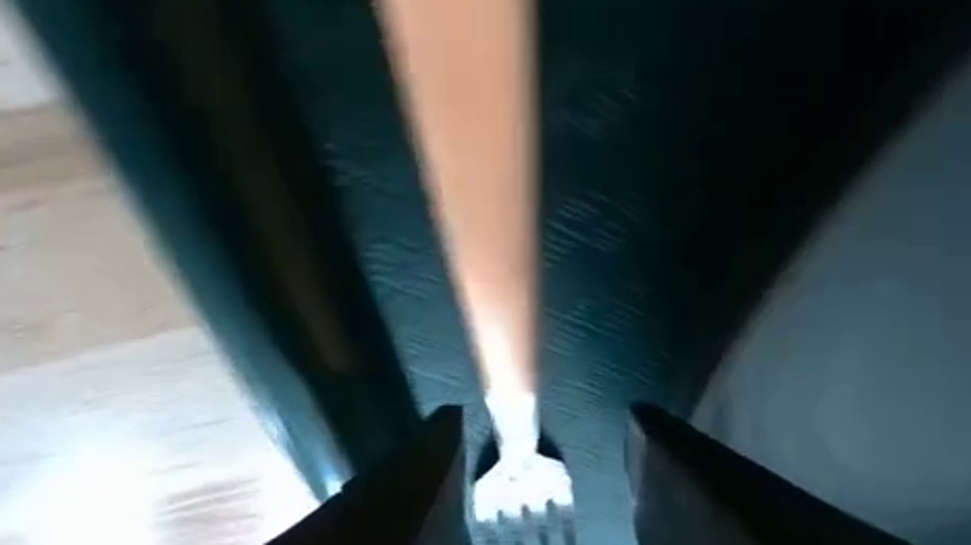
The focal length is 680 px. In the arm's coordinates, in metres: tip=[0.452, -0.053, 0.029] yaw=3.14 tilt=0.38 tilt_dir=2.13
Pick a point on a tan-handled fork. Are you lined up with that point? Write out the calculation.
Tan-handled fork: pixel (473, 211)
Going straight down, the gripper lands at: (514, 321)
Offset right in the image ≈ -0.007 m
Offset up in the image ≈ 0.024 m
Image right, in the arm's axes = (cos(yaw), sin(yaw)) = (cos(3.14), sin(3.14)) = (-1.000, 0.002)
Image up, in the arm's axes = (-sin(yaw), cos(yaw)) = (-0.002, -1.000)
Move = offset right × image right + offset up × image up = -0.007 × (-1.000, 0.002) + 0.024 × (-0.002, -1.000) = (0.007, -0.024) m
Goal = tip + move = (0.452, -0.053) + (0.007, -0.024) = (0.459, -0.077) m
Length of the move = √(0.007² + (-0.024)²) = 0.025 m
Lined up (within 0.02 m)? 0.025 ≥ 0.02, so no
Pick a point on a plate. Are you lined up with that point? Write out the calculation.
Plate: pixel (932, 315)
Going straight down, the gripper lands at: (514, 321)
Offset right in the image ≈ 0.094 m
Offset up in the image ≈ -0.010 m
Image right, in the arm's axes = (cos(yaw), sin(yaw)) = (cos(3.14), sin(3.14)) = (-1.000, 0.002)
Image up, in the arm's axes = (-sin(yaw), cos(yaw)) = (-0.002, -1.000)
Move = offset right × image right + offset up × image up = 0.094 × (-1.000, 0.002) + (-0.010) × (-0.002, -1.000) = (-0.094, 0.010) m
Goal = tip + move = (0.452, -0.053) + (-0.094, 0.010) = (0.358, -0.043) m
Length of the move = √((-0.094)² + 0.010²) = 0.095 m
Lined up (within 0.02 m)? 0.095 ≥ 0.02, so no
